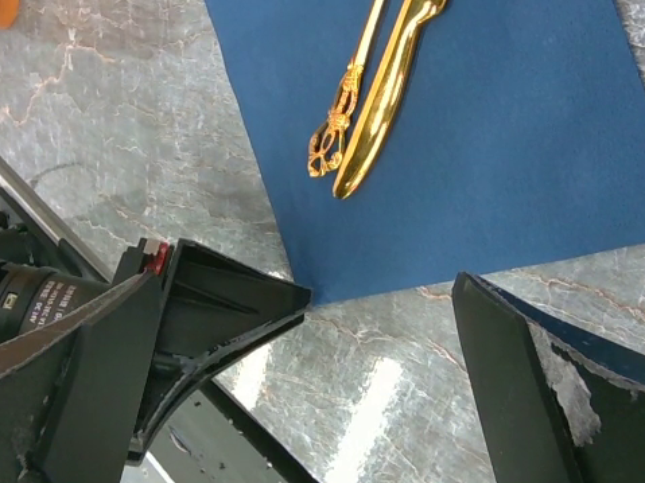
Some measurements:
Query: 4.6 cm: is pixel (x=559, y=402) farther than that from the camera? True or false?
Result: true
